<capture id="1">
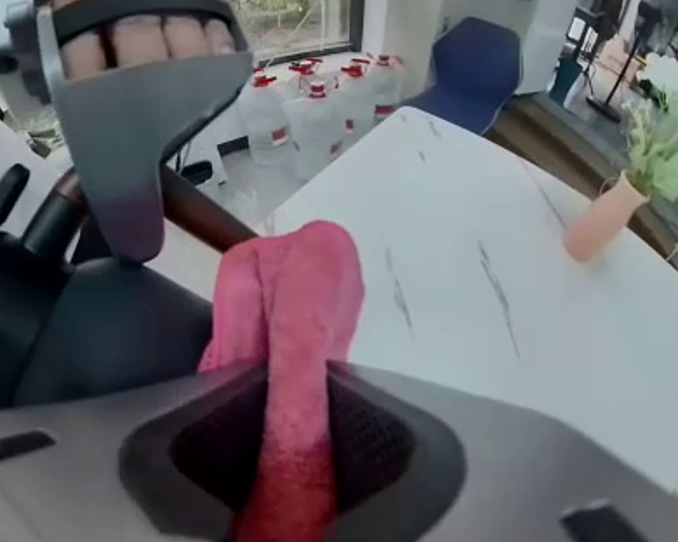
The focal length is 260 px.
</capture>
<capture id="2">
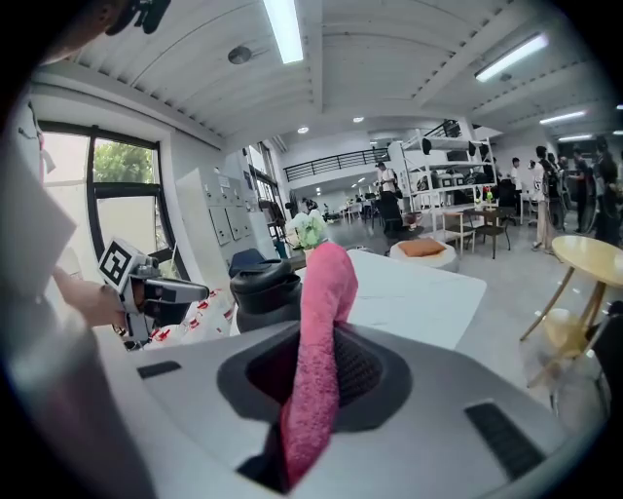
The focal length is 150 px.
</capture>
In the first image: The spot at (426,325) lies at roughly 11 inches from the camera.
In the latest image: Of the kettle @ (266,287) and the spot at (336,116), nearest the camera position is the kettle @ (266,287).
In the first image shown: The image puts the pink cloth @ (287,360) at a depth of 4 inches.
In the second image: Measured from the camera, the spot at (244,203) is 84 inches away.
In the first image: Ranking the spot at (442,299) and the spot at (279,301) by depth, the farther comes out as the spot at (442,299).
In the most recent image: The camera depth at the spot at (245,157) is 129 inches.
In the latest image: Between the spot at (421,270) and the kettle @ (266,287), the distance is 21 inches.
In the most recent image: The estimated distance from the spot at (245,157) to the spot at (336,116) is 99 inches.
